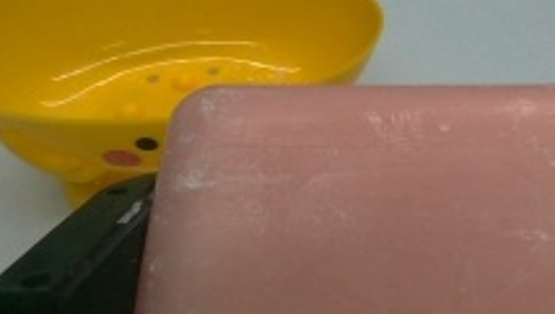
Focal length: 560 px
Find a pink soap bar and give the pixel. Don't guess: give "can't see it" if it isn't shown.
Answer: column 421, row 278
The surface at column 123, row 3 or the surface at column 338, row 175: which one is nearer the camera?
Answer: surface at column 338, row 175
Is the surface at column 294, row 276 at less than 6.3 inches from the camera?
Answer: Yep
